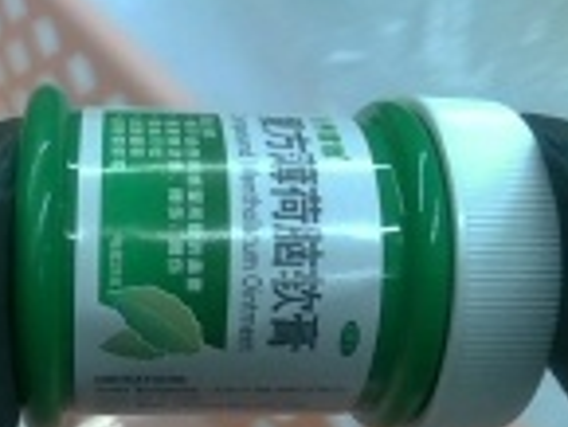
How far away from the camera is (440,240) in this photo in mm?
81

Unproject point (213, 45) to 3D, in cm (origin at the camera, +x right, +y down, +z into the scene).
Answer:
(-2.5, -5.8, 29.6)

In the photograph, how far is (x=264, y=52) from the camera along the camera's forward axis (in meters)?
0.297

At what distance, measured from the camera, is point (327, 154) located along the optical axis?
0.084 meters

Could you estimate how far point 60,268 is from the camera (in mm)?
75

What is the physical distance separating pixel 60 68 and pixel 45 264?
0.410 ft

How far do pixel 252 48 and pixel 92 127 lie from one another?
8.64 inches

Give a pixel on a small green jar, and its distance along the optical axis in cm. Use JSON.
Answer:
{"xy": [268, 268], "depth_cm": 7.7}

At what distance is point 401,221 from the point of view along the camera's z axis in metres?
0.082

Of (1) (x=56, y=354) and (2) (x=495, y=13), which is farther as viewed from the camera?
(2) (x=495, y=13)

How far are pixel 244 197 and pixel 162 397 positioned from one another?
0.067ft

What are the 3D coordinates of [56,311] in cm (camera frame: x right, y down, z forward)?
(-2.1, 0.9, 7.5)

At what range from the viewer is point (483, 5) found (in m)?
0.330

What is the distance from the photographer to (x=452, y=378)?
0.275 ft

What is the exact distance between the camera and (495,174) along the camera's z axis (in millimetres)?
84

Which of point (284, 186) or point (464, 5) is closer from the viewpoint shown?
point (284, 186)
